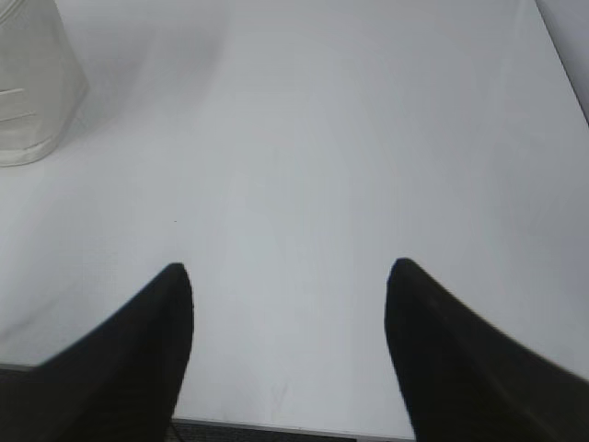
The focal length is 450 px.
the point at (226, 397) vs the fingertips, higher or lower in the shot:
Lower
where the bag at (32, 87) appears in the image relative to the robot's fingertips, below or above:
Above
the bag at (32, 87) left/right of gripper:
Left
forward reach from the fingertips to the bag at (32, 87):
29.3 cm
